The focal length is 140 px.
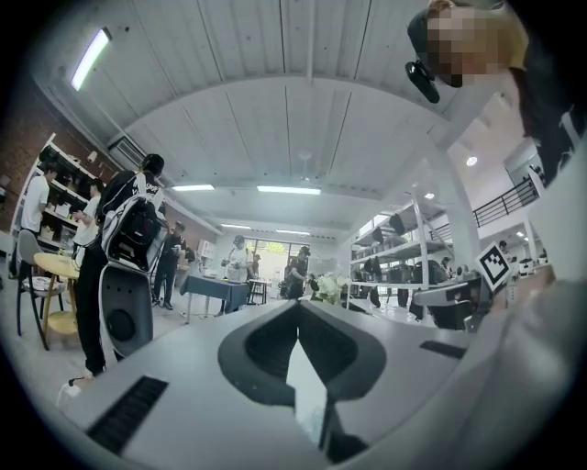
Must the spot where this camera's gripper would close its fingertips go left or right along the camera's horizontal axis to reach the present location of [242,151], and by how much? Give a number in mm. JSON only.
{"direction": "left", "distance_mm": 920}

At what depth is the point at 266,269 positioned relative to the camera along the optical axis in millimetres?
4831

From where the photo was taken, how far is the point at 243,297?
6.593 ft

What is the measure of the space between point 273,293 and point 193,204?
162.77 inches

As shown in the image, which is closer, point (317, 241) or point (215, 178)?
point (215, 178)

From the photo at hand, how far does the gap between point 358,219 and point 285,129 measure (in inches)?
125.96

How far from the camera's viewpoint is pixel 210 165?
7.864 feet

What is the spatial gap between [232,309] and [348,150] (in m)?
2.882

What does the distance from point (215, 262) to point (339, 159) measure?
514.5 cm

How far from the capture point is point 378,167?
2077mm

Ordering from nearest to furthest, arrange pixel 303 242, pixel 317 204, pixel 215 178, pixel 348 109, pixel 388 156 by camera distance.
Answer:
pixel 348 109 → pixel 388 156 → pixel 215 178 → pixel 317 204 → pixel 303 242

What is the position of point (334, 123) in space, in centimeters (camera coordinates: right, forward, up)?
(50.0, 149.3, 144.9)

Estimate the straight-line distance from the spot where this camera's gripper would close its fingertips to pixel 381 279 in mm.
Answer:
2244

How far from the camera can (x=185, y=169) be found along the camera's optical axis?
8.065ft

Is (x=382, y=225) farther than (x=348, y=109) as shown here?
Yes

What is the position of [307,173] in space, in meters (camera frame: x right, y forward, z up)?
(0.223, 2.498, 1.165)

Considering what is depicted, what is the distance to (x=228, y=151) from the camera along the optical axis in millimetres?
2056

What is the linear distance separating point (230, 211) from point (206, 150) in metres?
2.561

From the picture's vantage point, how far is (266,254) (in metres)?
4.963

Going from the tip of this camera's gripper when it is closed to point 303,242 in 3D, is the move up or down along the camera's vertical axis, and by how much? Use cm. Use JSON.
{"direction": "down", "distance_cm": 25.7}

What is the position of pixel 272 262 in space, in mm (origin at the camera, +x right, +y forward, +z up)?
(-827, 4866, -1029)

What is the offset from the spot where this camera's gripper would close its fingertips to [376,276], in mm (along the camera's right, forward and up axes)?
(1227, 1796, -599)

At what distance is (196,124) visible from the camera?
1491 mm

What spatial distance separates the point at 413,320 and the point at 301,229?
157.03 inches

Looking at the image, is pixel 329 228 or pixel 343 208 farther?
pixel 329 228

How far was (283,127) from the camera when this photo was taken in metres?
1.630

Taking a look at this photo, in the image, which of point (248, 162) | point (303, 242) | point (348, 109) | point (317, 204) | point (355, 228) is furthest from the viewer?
point (303, 242)
